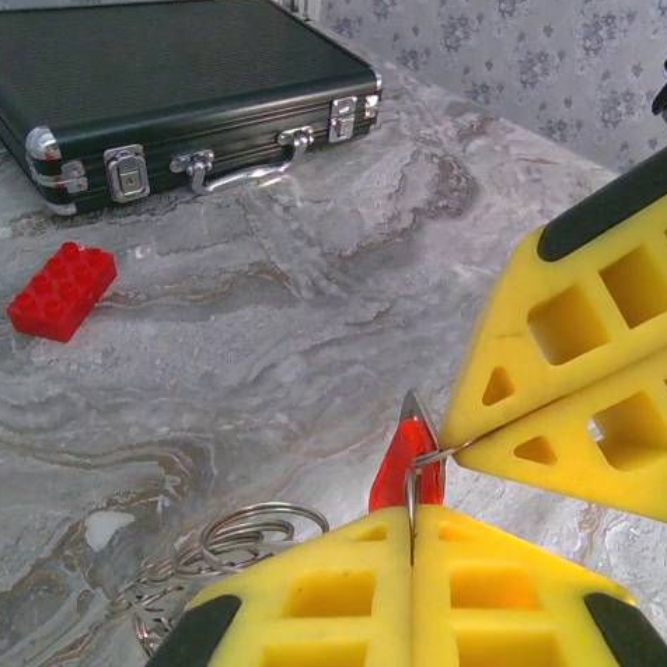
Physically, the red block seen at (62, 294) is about 2.6 inches in length.
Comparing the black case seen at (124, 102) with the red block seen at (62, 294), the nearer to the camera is the red block.
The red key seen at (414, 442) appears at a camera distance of 4.1 inches.
